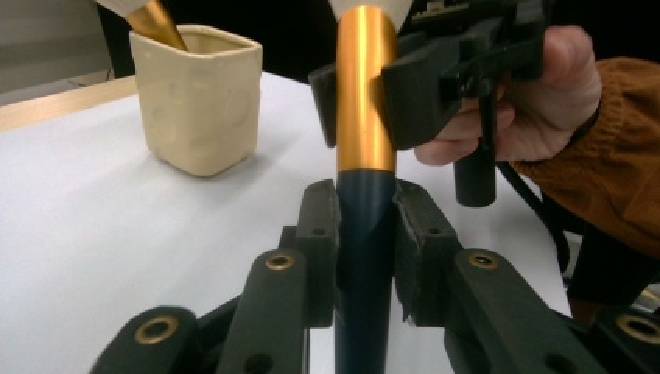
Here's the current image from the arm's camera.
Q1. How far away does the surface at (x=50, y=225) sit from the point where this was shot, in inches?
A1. That's 8.9 inches.

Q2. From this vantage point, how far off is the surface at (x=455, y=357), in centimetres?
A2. Somewhere near 6.8 centimetres.

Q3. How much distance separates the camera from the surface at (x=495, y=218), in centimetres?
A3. Around 32.8 centimetres.

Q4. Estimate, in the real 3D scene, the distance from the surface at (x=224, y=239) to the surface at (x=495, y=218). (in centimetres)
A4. About 25.2 centimetres apart.

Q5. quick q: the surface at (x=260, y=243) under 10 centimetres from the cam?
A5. no

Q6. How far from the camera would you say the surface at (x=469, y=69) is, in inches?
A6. About 4.4 inches.

